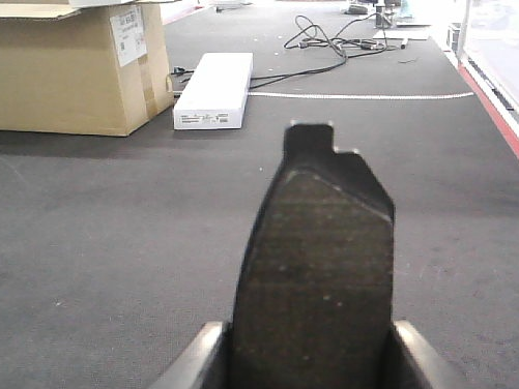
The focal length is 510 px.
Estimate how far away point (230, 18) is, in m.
2.60
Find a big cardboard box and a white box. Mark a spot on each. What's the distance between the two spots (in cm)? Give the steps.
Big cardboard box: pixel (61, 67), depth ≈ 97.4 cm
White box: pixel (213, 98), depth ≈ 110.7 cm
Difference in the image plane ≈ 26.2 cm
Depth difference = 110.7 - 97.4 = 13.3 cm
Distance = √(difference in the image plane² + depth difference²) = √(26.2² + 13.3²) = 29.4 cm
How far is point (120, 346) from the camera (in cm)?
50.4
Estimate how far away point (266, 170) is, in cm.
88.2
